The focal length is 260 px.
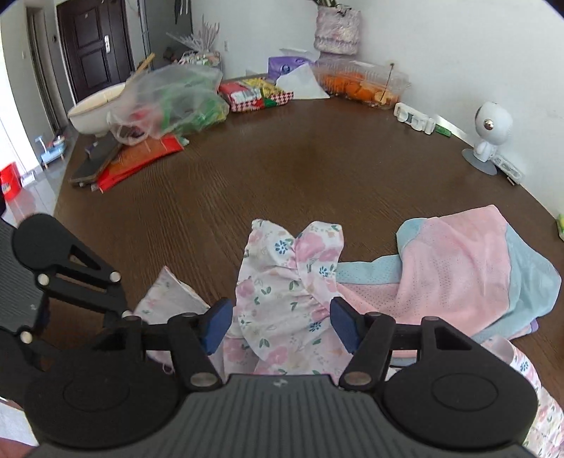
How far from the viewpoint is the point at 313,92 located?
56.1cm

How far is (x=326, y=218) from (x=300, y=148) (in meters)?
0.157

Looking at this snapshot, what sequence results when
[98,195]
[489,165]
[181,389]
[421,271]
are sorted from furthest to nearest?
[489,165] > [98,195] > [421,271] > [181,389]

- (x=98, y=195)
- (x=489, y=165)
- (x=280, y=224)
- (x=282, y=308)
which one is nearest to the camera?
(x=282, y=308)

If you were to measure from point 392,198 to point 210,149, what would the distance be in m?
0.280

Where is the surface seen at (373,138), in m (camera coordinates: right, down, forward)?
(0.162, -0.181, 0.424)

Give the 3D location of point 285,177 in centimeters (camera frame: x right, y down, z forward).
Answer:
(0.4, -8.1, 33.6)

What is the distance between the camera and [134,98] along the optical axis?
1.268ft

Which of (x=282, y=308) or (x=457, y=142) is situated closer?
(x=282, y=308)

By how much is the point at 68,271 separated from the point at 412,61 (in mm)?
756

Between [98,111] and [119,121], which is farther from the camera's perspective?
[98,111]

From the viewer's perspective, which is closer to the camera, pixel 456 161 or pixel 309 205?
pixel 309 205

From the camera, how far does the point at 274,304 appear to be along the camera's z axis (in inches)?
6.41

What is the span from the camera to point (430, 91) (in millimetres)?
491

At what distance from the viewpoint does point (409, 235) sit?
25.6 centimetres

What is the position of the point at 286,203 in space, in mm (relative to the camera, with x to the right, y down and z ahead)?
(5, -43, 304)

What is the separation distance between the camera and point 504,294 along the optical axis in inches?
7.59

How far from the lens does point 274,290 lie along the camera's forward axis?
6.52 inches

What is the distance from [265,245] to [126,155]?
366mm

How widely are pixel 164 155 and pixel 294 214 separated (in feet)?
0.821

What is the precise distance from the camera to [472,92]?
1.294 feet

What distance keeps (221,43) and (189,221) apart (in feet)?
6.345

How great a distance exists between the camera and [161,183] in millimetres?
333
